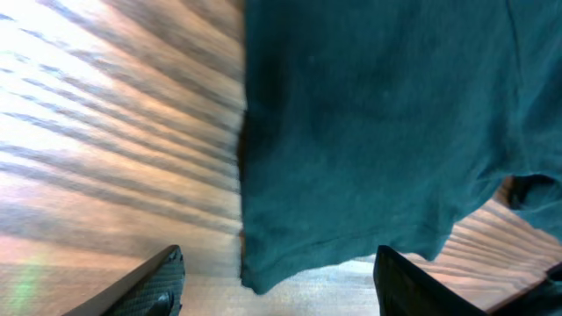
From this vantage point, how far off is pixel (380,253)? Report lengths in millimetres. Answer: around 91 mm
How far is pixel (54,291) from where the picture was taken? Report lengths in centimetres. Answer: around 11.5 cm
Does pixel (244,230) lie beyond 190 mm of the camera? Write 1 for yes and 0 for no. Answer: 0
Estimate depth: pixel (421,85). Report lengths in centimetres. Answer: around 10.0 cm
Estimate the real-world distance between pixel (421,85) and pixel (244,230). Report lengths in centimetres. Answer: around 9.0 cm
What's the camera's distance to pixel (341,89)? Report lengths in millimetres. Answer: around 92 mm
